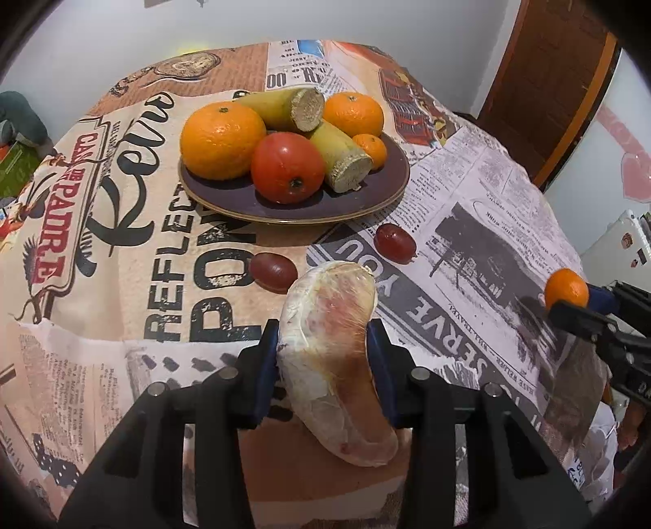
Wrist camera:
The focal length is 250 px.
what is distance of the spot at pixel (324,448) to the camera
Round it. Reply in plain English.
Answer:
Its depth is about 9 centimetres.
what is distance of the spot at pixel (350,315) to the camera
Round it. Reply in plain English.
Answer:
Its depth is about 12 centimetres.
what is distance of the spot at pixel (340,398) to the camera
Round it. Reply in plain English.
Answer:
Its depth is about 9 centimetres.
what is distance of the spot at pixel (365,184) to the camera
Round it. Reply in plain English.
Answer:
Its depth is about 19 centimetres.
what is distance of the spot at pixel (461,450) to the camera
Round it. Reply in plain English.
Answer:
Its depth is about 9 centimetres.
what is distance of the spot at pixel (250,360) to the camera
Round it. Reply in plain English.
Answer:
Its depth is about 9 centimetres.
